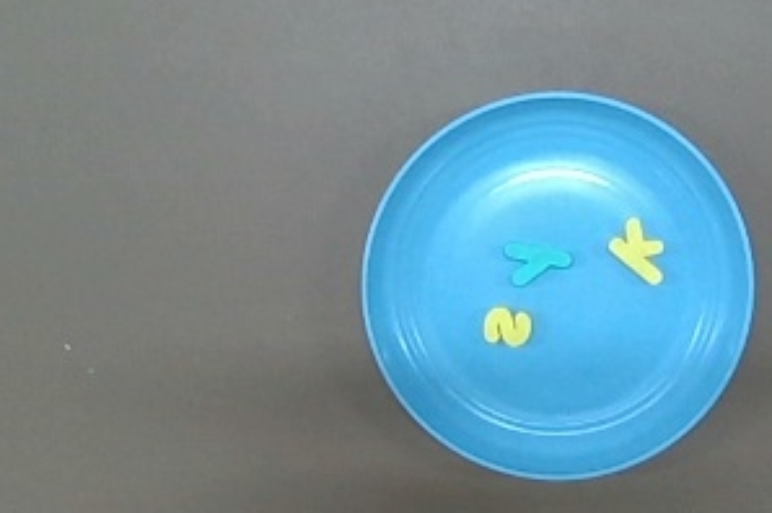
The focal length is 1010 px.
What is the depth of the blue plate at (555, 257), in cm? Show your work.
Physical span: about 19.6 cm
Edges: (363, 286), (752, 286)
Apparent span = 752 - 363 = 389 px
Depth = focal length * physical span / apparent span = 1010 * 19.6 / 389 = 50.9 cm
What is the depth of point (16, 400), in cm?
54.5
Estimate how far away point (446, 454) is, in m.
0.54
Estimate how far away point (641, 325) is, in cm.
52.4
